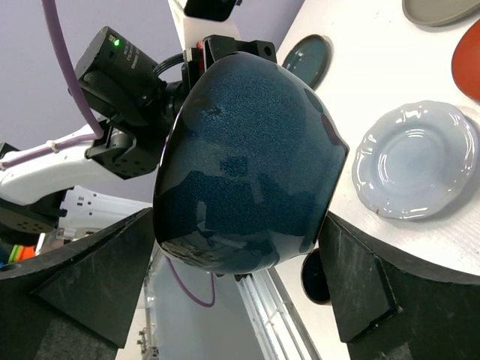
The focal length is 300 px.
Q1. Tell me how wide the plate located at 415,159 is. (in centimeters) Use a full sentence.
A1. The width of the plate located at 415,159 is 14.9 centimeters.

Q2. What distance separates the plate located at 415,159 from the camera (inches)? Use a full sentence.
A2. The distance between the lens and the plate located at 415,159 is 14.0 inches.

